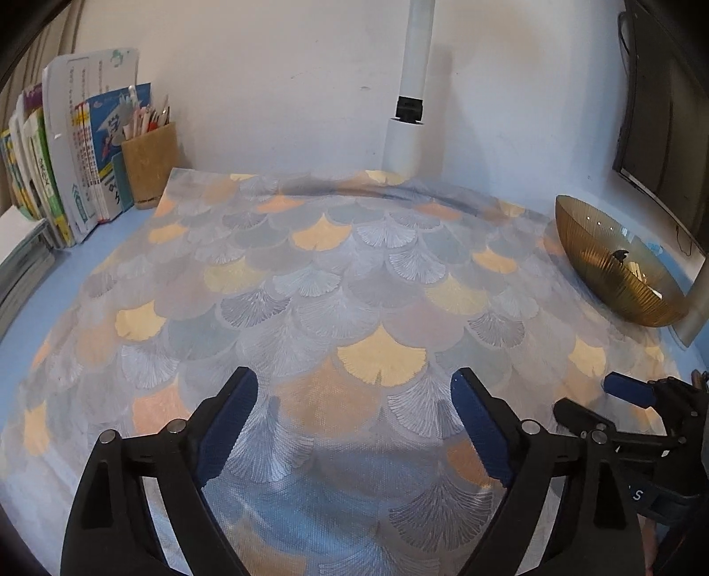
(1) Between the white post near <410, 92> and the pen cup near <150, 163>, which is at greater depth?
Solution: the pen cup
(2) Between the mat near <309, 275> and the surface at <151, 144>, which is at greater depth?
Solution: the surface at <151, 144>
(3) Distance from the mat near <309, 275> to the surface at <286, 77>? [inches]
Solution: Close to 12.0 in.
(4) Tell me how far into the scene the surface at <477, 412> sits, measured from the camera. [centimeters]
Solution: Estimated at 7.8 cm.
